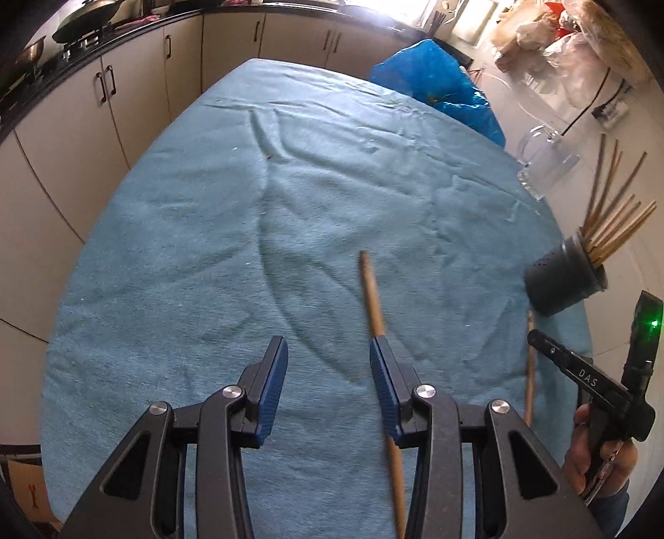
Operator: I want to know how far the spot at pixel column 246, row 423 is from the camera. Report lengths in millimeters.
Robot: Around 68 millimeters.
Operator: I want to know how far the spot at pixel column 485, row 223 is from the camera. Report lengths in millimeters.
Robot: Around 273 millimeters.
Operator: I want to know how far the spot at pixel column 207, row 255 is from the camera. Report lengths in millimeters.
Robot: Around 164 millimeters.
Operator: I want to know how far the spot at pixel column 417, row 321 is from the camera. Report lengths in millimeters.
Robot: Around 187 millimeters.
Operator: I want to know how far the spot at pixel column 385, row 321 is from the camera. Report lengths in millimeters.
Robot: Around 180 millimeters.
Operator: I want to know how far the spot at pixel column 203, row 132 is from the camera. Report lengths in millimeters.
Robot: Around 217 millimeters.
